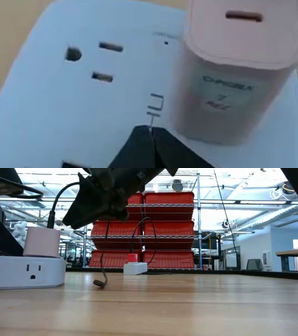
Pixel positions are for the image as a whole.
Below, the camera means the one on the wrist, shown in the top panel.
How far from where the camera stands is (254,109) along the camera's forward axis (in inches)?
3.46

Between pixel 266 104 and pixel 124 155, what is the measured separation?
3.5 cm

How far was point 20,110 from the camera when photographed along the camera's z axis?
4.21 inches

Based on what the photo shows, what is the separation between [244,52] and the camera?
75 mm

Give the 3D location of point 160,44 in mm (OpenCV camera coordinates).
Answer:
(4, -14, 123)

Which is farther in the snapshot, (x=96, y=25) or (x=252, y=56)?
(x=96, y=25)

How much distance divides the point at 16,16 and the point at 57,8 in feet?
0.167

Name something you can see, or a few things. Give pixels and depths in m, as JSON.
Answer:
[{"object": "pale pink block-shaped charger", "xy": [243, 63], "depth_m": 0.074}, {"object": "flat white plastic power strip", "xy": [37, 120], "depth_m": 0.106}]

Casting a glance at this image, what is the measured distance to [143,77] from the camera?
0.116 m

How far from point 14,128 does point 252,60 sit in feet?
0.232

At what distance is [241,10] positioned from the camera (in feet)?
0.260

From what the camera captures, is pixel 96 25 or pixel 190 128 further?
pixel 96 25

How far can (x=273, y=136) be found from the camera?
11.1cm

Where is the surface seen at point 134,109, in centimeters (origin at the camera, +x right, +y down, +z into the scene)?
(-0.5, 0.8, 11.0)

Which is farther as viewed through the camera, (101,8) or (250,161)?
(101,8)

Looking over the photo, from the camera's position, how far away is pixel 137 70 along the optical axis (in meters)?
0.117

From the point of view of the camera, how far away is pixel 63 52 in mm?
118

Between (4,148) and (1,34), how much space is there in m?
0.078
